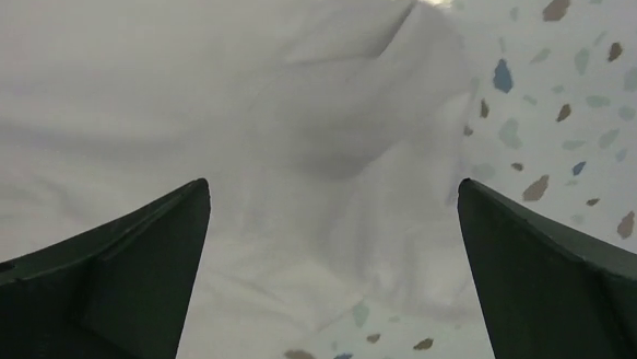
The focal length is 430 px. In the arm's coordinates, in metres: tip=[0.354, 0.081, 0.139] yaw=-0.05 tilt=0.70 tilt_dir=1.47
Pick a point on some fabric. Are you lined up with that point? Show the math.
Fabric: pixel (142, 74)
Spot straight below the gripper: (326, 129)
Gap right in the image ≈ -0.114 m
Gap up in the image ≈ 0.036 m
Image right, in the arm's axes = (cos(yaw), sin(yaw)) = (cos(-0.05), sin(-0.05)) = (0.999, -0.050)
Image up, in the arm's axes = (-sin(yaw), cos(yaw)) = (0.050, 0.999)
Move = gap right · image right + gap up · image up = -0.114 · (0.999, -0.050) + 0.036 · (0.050, 0.999) = (-0.112, 0.042) m
Target = tip + move = (0.354, 0.081) + (-0.112, 0.042) = (0.242, 0.123) m
Length of the move = √((-0.112)² + 0.042²) = 0.120 m
Lined up (within 0.02 m)? 0.120 ≥ 0.02, so no
